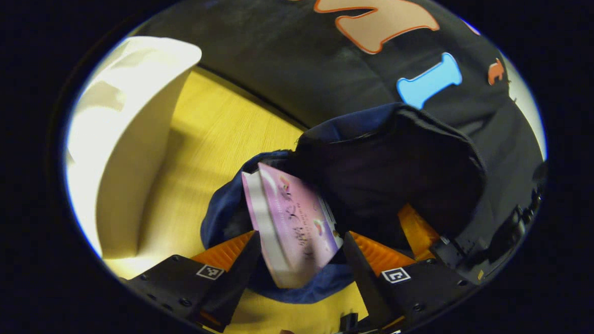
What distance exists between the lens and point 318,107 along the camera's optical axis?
1.407ft

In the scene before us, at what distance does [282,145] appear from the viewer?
437mm

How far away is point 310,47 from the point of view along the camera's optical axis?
0.265 meters

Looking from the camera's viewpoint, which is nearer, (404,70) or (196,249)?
(196,249)

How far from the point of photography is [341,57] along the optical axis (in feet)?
0.919

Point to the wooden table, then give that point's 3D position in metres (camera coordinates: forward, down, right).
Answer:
(219, 142), at (0.309, -0.057, -0.163)

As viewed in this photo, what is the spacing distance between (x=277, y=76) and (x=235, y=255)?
0.413 m

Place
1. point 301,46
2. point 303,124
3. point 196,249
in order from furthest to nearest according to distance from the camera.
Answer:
point 303,124 → point 301,46 → point 196,249

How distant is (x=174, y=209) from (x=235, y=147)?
0.199 metres

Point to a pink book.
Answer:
(294,219)

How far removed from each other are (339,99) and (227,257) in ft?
1.454

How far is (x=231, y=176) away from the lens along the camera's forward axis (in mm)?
297

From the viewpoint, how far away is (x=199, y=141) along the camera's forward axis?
277 millimetres

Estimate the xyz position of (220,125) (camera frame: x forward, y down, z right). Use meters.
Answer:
(0.325, -0.104, -0.173)

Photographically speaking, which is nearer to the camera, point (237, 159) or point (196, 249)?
point (196, 249)

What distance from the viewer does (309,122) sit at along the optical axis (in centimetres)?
49.9

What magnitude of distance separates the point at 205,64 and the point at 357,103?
44.0 centimetres

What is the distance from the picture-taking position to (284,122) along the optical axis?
1.571ft

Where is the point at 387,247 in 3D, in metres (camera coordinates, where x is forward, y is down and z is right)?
(0.095, 0.071, 0.068)

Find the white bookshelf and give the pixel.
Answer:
(128, 133)
